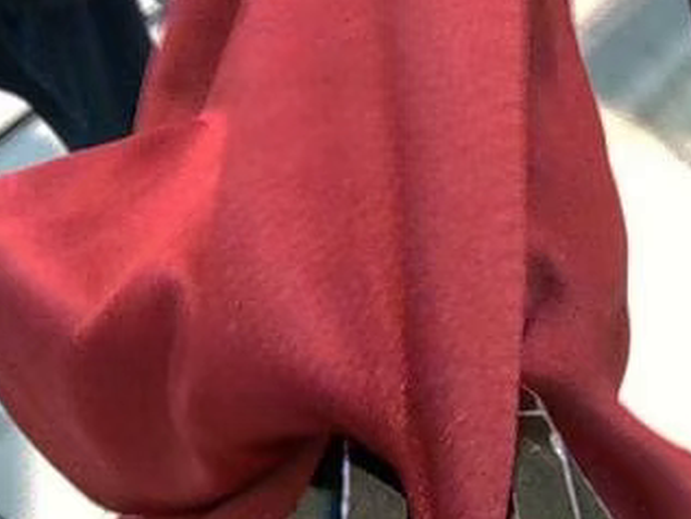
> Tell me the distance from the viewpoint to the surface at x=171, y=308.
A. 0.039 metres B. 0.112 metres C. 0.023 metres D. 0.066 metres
B. 0.112 metres
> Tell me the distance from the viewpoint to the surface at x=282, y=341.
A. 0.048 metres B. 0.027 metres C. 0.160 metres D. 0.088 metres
D. 0.088 metres
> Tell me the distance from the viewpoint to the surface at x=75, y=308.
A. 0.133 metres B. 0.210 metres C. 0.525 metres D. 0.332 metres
A. 0.133 metres
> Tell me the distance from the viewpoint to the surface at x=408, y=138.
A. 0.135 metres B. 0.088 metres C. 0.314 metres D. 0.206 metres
B. 0.088 metres
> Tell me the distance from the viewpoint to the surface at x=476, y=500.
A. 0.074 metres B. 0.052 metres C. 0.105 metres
A. 0.074 metres
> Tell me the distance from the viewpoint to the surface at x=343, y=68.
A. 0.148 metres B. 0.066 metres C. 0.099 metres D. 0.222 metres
C. 0.099 metres
